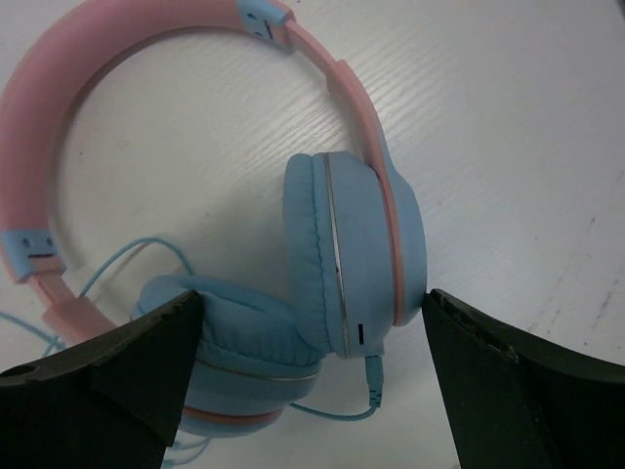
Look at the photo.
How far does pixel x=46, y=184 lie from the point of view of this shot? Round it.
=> Looks like 20 cm.
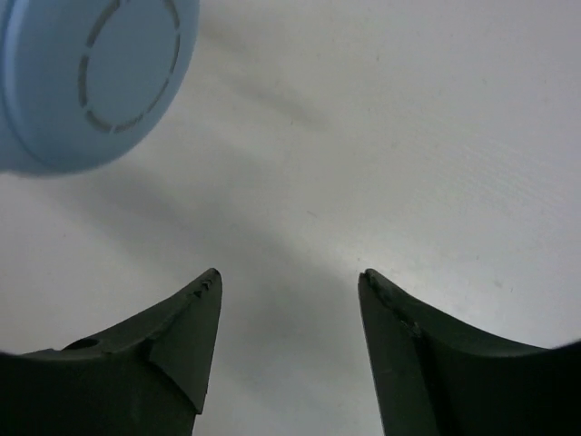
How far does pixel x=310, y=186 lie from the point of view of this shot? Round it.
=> Looks like 29 cm.
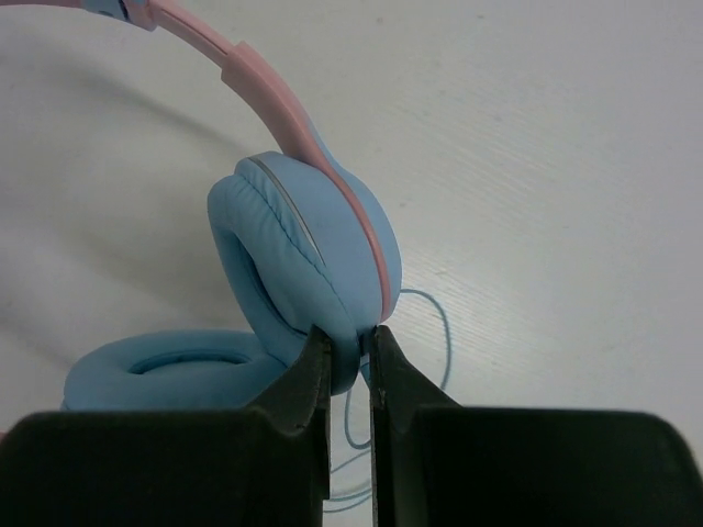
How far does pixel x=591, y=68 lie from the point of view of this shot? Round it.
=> Looks like 31 cm.
